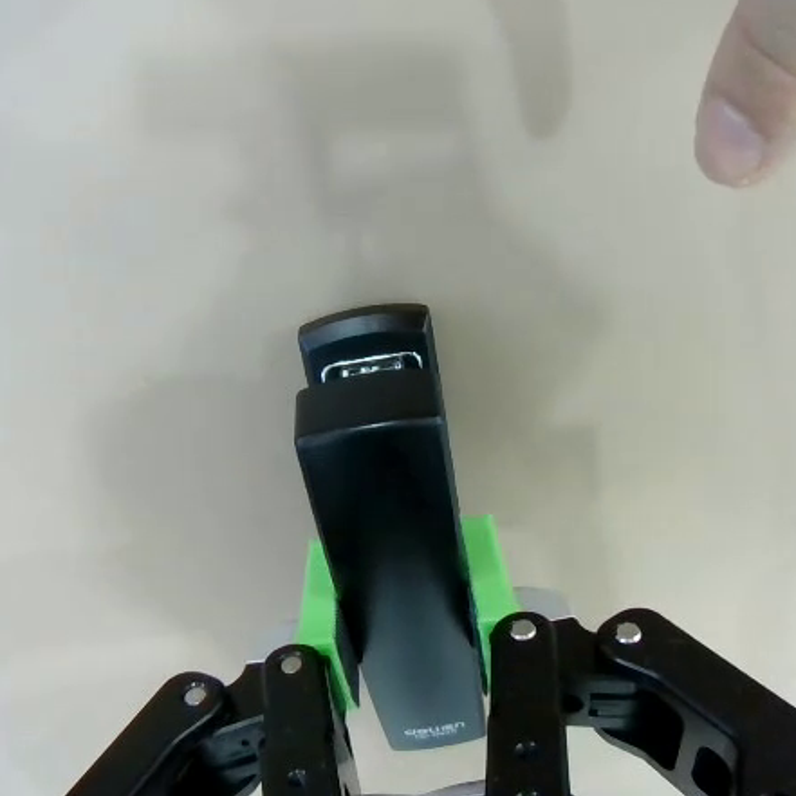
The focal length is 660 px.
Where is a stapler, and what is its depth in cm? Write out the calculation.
Location: (381, 515)
Edge pixels: (319, 540), (458, 517)
Span in pixels = sqrt((458 - 319)^2 + (540 - 517)^2) = 141 px
True span: about 2.6 cm
Depth = focal length * true span / span in pixels = 660 * 2.6 / 141 = 12.2 cm
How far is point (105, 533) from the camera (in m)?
0.176
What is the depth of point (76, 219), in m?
0.151
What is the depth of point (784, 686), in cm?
21.8
